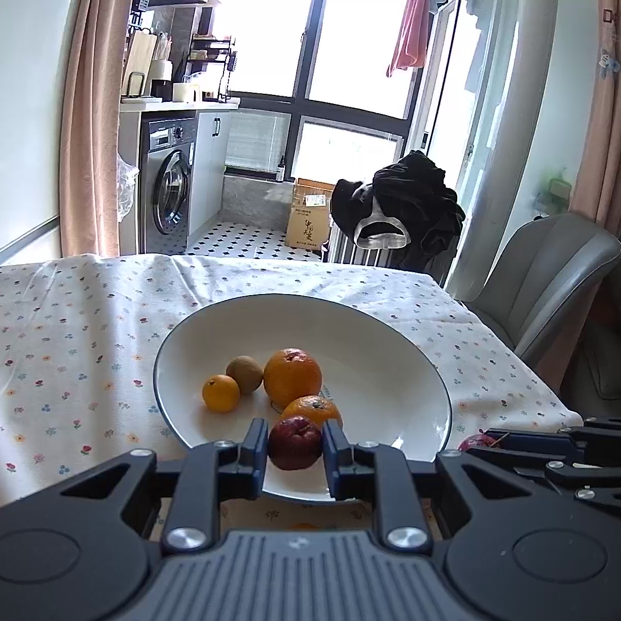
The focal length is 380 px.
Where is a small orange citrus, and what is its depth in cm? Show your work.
Pixel: (220, 390)
Edges: (220, 374), (220, 412)
Apparent size = 412 - 374 = 38 px
Real size ~ 2.6 cm
Depth = focal length * real size / apparent size = 380 * 2.6 / 38 = 26.0 cm
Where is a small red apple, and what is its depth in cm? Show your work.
Pixel: (294, 442)
Edges: (292, 416), (296, 469)
Apparent size = sqrt((296 - 292)**2 + (469 - 416)**2) = 53 px
Real size ~ 2.0 cm
Depth = focal length * real size / apparent size = 380 * 2.0 / 53 = 14.3 cm
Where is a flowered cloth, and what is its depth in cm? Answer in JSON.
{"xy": [23, 369], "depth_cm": 25.0}
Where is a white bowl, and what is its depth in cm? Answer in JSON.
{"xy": [390, 394], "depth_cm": 28.9}
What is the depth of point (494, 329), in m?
1.101
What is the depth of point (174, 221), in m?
1.833
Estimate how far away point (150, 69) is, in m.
1.496
